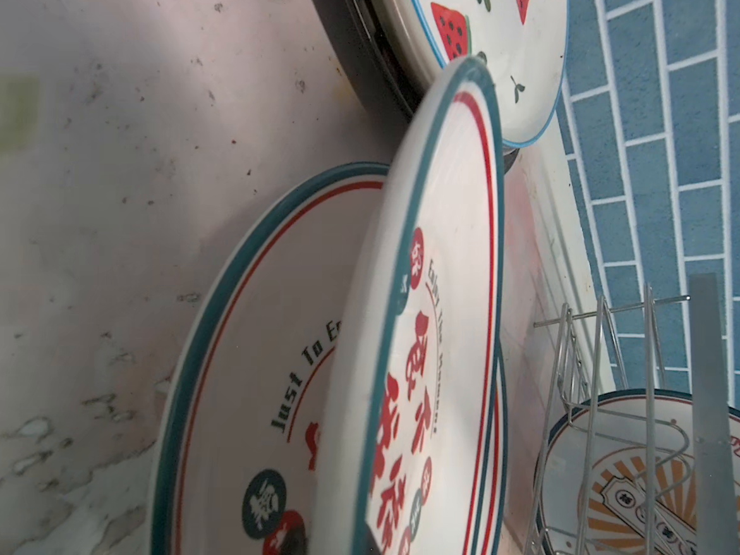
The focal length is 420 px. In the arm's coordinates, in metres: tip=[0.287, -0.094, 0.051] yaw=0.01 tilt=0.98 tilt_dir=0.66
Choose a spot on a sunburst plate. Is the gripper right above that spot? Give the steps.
Sunburst plate: at (673, 524)
Going straight down, the gripper lands at: (256, 515)
Offset right in the image: about 0.282 m
Offset up in the image: about -0.076 m
Image right, in the arm's axes = (cos(yaw), sin(yaw)) = (cos(0.01), sin(0.01)) = (1.000, 0.010)
Image up, in the arm's axes = (-sin(yaw), cos(yaw)) = (-0.010, 1.000)
Move = offset right * image right + offset up * image up = 0.282 * (1.000, 0.010) + (-0.076) * (-0.010, 1.000) = (0.283, -0.073) m
New position = tip + move = (0.287, -0.094) + (0.283, -0.073) = (0.570, -0.167) m
Length of the move = sqrt(0.283^2 + (-0.073)^2) = 0.292 m
Lined up (within 0.02 m)? 0.292 >= 0.02, so no
